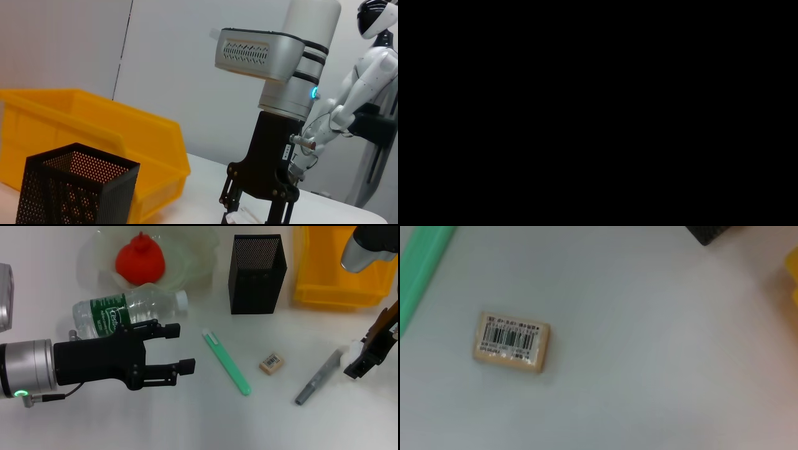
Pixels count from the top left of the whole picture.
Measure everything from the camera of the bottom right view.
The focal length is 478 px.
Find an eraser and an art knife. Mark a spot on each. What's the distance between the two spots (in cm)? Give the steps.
Eraser: pixel (514, 340), depth ≈ 21.3 cm
Art knife: pixel (422, 258), depth ≈ 22.7 cm
Difference in the image plane ≈ 5.9 cm
Depth difference = 22.7 - 21.3 = 1.4 cm
Total distance = sqrt(difference in the image plane^2 + depth difference^2) = sqrt(5.9^2 + 1.4^2) = 6.1 cm
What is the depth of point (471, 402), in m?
0.222
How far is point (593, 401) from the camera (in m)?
0.218
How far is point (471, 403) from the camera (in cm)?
22.1
